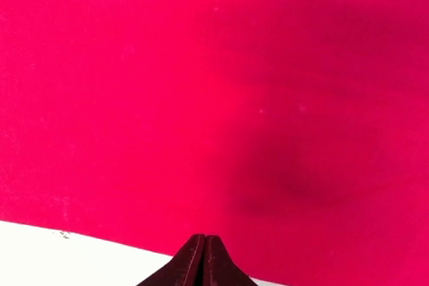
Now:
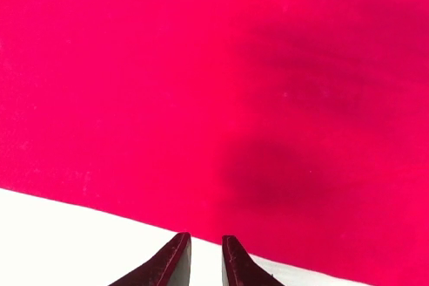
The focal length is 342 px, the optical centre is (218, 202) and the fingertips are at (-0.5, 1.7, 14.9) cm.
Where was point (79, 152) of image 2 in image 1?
[55, 177]
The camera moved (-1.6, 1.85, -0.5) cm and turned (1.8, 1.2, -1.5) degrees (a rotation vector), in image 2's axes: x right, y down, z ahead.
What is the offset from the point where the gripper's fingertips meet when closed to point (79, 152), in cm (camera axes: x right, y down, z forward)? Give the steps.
Match in image 1: (55, 177)
Lens distortion: small
Without the rotation = (55, 177) rotated by (-1.8, -1.2, 1.5) degrees = (47, 183)
Parallax in x = 47 − 79 = -32 px
Pixels from centre = 47 − 218 = -171 px
Depth = (focal length × move right − pixels from centre × move ahead) ÷ parallax = (342 × (-1.6) − (-171) × (-0.5)) ÷ (-32) = (-547.2 − 85.5) ÷ (-32) = -632.7 ÷ (-32) = 19.8 cm
Right of the camera = (x − centre x) × depth ÷ focal length = (79 − 218) × 19.8 ÷ 342 = -8.0 cm
Down from the camera = (y − centre y) × depth ÷ focal length = (152 − 202) × 19.8 ÷ 342 = -2.9 cm
From the fingertips = (right, down, depth) − fingertips = (-8.0, -2.9, 19.8) − (-0.5, 1.7, 14.9) = (-7.5, -4.6, 4.9) cm
Would the fingertips close on that exact spot? no
